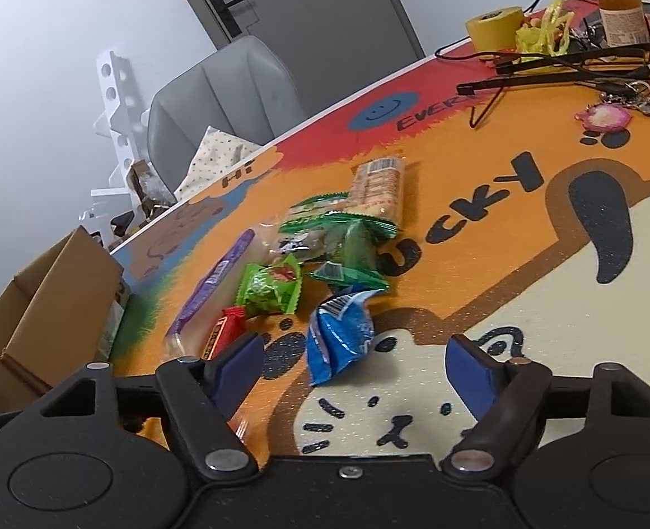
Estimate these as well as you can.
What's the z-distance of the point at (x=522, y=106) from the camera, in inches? I'd say 13.2 inches.
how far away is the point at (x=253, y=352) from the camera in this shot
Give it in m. It's 0.130 meters away.
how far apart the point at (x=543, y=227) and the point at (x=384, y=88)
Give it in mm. I get 404 millimeters.
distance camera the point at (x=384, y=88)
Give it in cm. 55.3 centimeters.
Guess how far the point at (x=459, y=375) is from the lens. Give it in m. It's 0.116 meters away.
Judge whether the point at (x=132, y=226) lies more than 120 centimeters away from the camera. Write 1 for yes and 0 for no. 1
